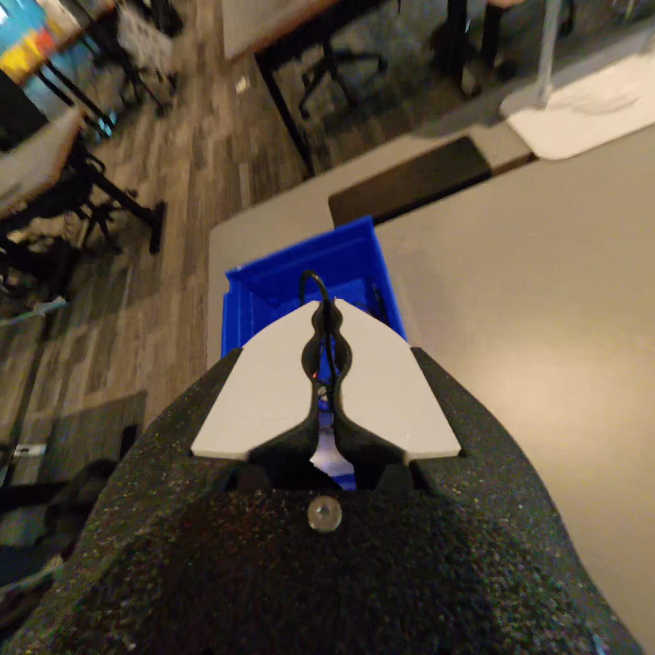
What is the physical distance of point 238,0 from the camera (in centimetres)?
138.1

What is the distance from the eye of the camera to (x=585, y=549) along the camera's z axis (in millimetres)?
241

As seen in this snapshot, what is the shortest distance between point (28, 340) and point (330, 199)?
3.074 meters

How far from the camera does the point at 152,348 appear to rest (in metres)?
1.719

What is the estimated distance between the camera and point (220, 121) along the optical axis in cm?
253.2

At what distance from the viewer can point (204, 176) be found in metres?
2.284

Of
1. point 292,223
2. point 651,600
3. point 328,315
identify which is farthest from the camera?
point 292,223

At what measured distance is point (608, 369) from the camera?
0.281 meters

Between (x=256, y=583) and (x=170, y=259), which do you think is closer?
(x=256, y=583)

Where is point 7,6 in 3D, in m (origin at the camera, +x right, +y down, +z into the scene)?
(-4.294, -4.303, 3.689)

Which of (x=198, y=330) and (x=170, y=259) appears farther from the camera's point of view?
(x=170, y=259)

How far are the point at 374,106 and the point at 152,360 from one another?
2170mm

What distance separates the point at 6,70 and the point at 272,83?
345.1 cm

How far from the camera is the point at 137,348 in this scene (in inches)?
69.52

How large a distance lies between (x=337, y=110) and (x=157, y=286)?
1.796 meters

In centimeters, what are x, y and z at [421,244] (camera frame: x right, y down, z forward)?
(14.1, -12.4, 41.1)

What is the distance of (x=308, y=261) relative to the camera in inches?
15.04

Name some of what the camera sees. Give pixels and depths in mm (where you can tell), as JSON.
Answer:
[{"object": "white sheet", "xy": [584, 117], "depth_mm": 389}, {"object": "blue bin", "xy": [319, 255], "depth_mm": 375}, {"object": "thin black cable", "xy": [320, 283]}, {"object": "long black slab", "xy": [407, 184], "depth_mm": 463}, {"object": "grey table", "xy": [514, 319], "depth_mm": 330}]
